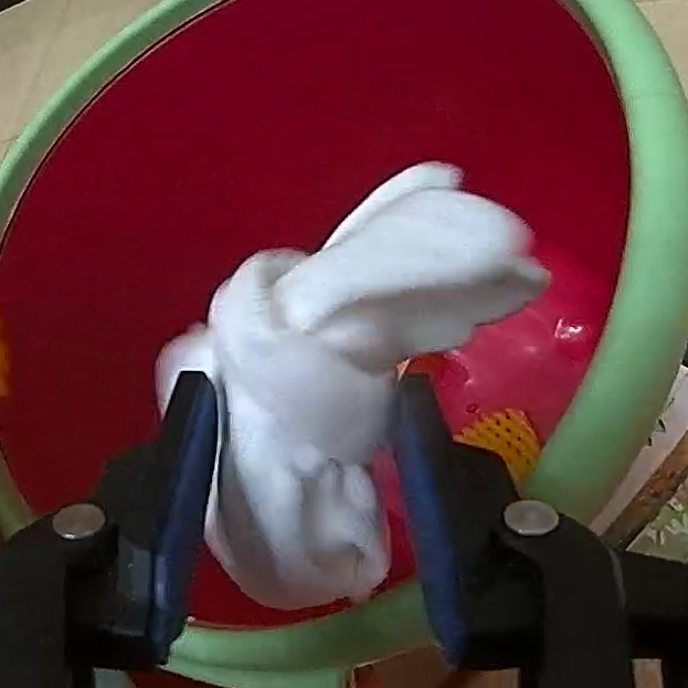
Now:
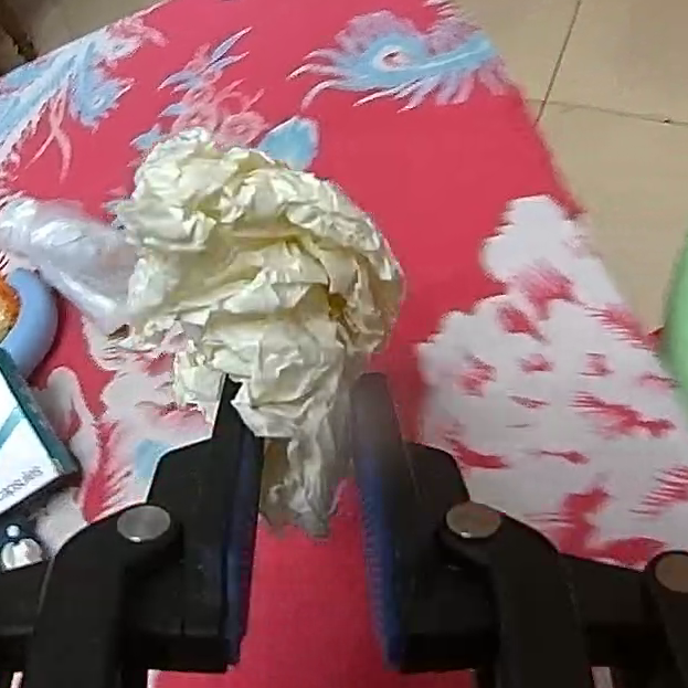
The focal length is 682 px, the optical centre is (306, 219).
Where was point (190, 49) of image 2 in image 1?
out of view
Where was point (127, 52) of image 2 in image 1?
out of view
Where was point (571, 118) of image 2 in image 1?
hidden
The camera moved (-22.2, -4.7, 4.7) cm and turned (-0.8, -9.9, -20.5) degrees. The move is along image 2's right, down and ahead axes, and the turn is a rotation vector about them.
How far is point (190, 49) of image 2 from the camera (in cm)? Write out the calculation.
Same point in image 1: out of view, so can't triangulate
Estimated depth ≈ 35.4 cm
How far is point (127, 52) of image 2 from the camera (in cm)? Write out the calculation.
Same point in image 1: out of view, so can't triangulate
Estimated depth ≈ 37.6 cm
